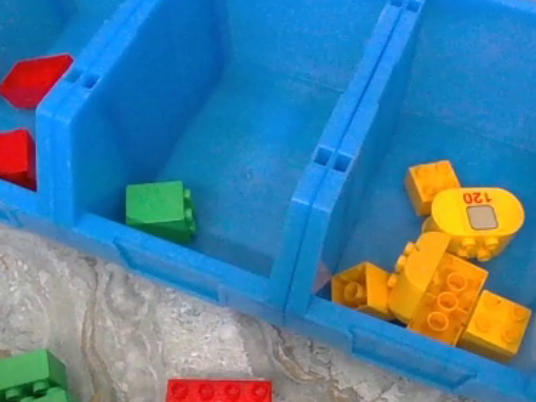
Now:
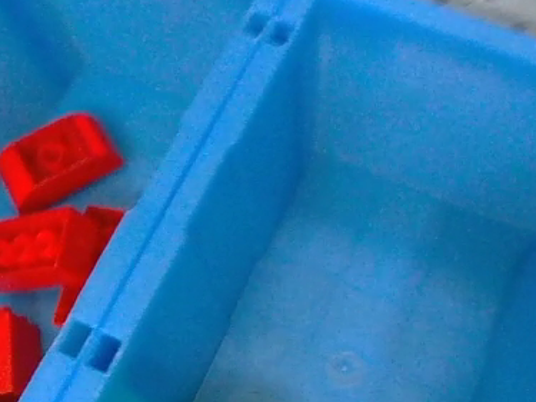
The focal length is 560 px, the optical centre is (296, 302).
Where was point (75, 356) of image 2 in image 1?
[74, 82]
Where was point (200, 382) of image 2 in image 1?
[151, 182]
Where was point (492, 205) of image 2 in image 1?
[345, 79]
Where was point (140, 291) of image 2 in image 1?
[111, 53]
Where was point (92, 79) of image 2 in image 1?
[85, 18]
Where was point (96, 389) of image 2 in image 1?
[84, 95]
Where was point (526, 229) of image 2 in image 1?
hidden
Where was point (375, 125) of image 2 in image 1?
[265, 24]
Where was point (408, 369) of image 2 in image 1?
[290, 176]
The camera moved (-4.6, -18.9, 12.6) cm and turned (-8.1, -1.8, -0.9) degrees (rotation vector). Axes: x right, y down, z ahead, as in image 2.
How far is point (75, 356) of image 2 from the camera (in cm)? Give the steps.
Match in image 1: (74, 82)
Lens distortion: small
With the camera's turn undone = (74, 82) rotated by (8.1, 1.8, 0.9) degrees = (84, -16)
Disparity in y = -16 - 356 = -372 px
Pixels from centre = -16 - 302 = -318 px
Depth = (focal length · move down - pixels from centre · move ahead) / disparity = (560 · (-18.9) - (-318) · 12.6) / (-372) = (-10584 - (-4006.8)) / (-372) = -6577.2 / (-372) = 17.7 cm
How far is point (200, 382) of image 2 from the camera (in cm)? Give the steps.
Match in image 1: (151, 182)
Lens distortion: small
With the camera's turn undone = (151, 182) rotated by (8.1, 1.8, 0.9) degrees = (167, 95)
Disparity in y = 95 - 382 = -287 px
Pixels from centre = 95 - 302 = -207 px
Depth = (focal length · move down - pixels from centre · move ahead) / disparity = (560 · (-18.9) - (-207) · 12.6) / (-287) = (-10584 - (-2608.2)) / (-287) = -7975.8 / (-287) = 27.8 cm
